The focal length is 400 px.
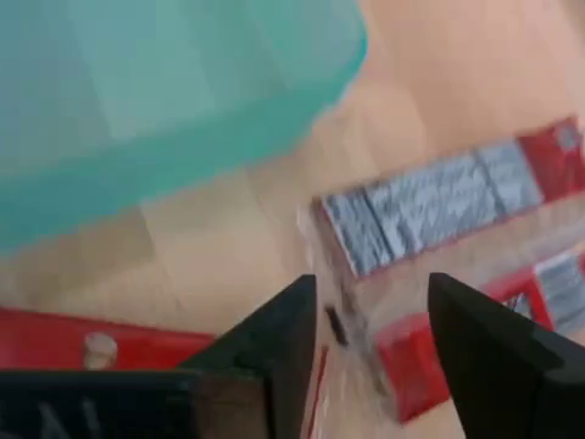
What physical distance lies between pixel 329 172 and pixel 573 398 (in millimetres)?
143

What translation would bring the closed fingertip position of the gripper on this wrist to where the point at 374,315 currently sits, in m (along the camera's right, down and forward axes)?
(0.014, 0.022, 0.062)

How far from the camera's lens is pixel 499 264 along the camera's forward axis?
0.186 metres

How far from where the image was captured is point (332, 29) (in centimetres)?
19.7

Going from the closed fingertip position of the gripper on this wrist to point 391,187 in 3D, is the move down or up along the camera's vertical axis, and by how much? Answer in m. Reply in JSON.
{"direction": "up", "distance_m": 0.035}

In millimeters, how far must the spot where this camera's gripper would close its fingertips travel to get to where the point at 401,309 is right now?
73

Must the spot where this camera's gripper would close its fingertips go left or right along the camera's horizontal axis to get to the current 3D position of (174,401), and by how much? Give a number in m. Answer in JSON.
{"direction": "left", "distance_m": 0.032}

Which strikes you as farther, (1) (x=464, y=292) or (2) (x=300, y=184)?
(2) (x=300, y=184)

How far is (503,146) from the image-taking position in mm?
200

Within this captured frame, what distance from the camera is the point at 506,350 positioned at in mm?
63

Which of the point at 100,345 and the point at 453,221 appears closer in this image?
the point at 100,345

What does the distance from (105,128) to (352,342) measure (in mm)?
136

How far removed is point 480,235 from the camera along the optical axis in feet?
0.617

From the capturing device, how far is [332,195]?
179 millimetres

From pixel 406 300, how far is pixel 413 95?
10.4 cm

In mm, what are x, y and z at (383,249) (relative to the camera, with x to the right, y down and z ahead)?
(42, 14, 177)

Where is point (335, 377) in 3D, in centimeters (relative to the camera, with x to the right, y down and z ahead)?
(1.8, 6.6, 16.2)

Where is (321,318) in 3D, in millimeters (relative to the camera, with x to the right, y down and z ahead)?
(13, 42, 167)

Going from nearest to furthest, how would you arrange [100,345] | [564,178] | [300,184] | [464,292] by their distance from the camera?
[464,292], [100,345], [300,184], [564,178]

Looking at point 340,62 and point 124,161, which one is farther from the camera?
point 340,62

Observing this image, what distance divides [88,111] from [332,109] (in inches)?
4.11

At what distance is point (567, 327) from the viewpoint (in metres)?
0.183

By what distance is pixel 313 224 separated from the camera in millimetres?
175

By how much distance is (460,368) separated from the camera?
8.2 cm

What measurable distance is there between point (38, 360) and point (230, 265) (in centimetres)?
7.4

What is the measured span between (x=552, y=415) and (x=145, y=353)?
0.455 feet

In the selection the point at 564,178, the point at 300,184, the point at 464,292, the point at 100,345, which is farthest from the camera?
the point at 564,178
